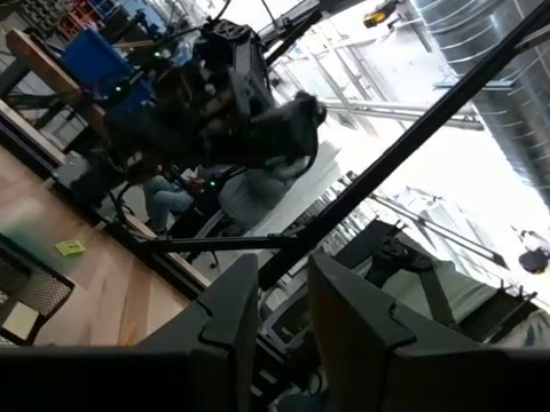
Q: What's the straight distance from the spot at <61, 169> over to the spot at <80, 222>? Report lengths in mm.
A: ~108mm
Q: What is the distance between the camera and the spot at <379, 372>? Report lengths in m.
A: ~0.062m
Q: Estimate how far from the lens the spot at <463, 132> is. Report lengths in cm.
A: ~353.3cm
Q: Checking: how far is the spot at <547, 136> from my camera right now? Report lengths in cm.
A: ~272.6cm
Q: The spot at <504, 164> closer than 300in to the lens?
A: Yes
